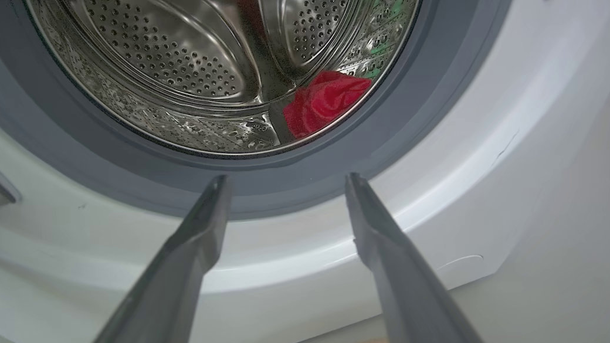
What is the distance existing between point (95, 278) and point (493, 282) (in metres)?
0.585

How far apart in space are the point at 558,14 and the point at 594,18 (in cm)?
2.5

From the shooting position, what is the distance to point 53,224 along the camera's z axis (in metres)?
0.215

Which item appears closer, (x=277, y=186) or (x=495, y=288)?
(x=277, y=186)

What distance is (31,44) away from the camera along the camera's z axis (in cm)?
17.3

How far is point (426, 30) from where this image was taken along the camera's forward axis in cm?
24.9

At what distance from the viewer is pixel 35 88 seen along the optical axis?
16.3cm

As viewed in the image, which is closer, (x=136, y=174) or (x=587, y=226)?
(x=136, y=174)

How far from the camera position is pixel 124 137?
24.9 cm

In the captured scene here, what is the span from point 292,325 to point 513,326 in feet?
1.148

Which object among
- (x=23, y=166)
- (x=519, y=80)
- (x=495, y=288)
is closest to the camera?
(x=23, y=166)

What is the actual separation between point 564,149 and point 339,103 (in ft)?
0.796

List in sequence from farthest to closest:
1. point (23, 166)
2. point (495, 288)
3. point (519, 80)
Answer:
point (495, 288), point (519, 80), point (23, 166)

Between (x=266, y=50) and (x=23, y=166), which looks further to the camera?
(x=266, y=50)

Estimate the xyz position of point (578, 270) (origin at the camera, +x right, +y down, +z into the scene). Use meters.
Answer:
(0.477, 0.172, 0.504)

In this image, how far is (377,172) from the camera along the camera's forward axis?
27.2 cm

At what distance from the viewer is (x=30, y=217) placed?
0.205 metres

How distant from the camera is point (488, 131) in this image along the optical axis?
0.273 m

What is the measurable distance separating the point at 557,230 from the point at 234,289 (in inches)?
24.50

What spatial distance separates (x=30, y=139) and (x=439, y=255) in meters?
0.424

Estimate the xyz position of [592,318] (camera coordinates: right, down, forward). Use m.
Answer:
(0.450, 0.231, 0.447)

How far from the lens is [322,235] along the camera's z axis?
1.033 feet

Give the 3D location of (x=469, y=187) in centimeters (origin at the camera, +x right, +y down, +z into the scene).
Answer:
(16.4, 1.6, 29.4)
